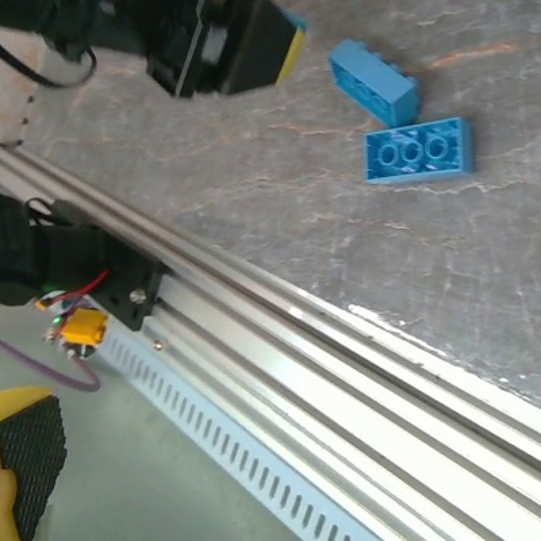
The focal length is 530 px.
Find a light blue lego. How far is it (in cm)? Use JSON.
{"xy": [387, 93], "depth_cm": 32.0}
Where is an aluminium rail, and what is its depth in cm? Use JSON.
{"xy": [363, 438], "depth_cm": 34.8}
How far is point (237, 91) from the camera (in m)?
0.300
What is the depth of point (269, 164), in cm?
41.4
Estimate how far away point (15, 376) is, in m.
0.618
